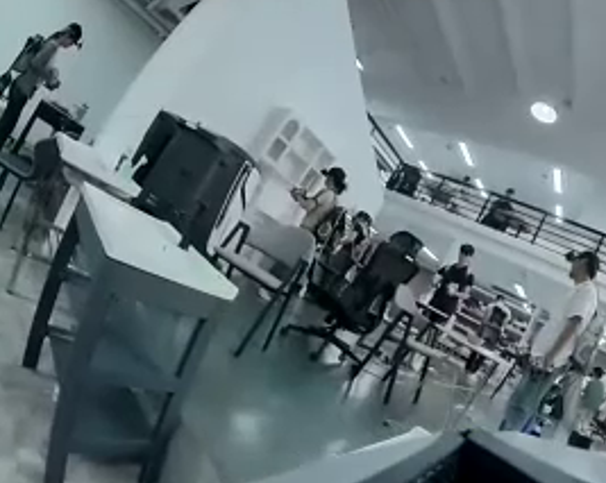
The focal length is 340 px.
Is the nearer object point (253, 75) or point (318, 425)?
point (318, 425)

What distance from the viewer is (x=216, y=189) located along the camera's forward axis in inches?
104.12

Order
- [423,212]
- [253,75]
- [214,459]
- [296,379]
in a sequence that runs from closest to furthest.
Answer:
[214,459]
[296,379]
[253,75]
[423,212]

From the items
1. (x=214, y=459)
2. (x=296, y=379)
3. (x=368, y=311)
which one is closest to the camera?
(x=214, y=459)

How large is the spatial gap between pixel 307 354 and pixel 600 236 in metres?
5.689

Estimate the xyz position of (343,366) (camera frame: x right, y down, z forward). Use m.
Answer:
(0.269, 0.952, 2.568)

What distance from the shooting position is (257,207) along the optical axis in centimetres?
417.1

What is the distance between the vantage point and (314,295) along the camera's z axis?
271.0 cm

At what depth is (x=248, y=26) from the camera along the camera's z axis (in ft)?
10.481

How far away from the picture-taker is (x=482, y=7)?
473.7 centimetres

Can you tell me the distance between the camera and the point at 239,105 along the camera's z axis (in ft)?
11.848

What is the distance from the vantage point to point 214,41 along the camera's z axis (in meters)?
2.637

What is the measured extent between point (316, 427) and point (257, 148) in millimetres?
3132

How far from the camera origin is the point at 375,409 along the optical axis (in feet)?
6.481

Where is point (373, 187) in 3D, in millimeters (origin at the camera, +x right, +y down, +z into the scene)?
(1111, -908, 5606)

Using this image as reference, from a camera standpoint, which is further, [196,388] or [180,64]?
[180,64]

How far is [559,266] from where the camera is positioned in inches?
182.70

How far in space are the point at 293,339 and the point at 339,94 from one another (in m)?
3.224

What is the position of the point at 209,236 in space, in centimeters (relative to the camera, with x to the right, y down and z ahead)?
(-70.0, -3.6, 275.7)

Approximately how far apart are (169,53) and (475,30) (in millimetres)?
5417

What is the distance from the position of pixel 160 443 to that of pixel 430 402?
2.126 m

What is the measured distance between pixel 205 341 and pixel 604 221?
686.7 cm

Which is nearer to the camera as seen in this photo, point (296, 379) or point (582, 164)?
point (296, 379)
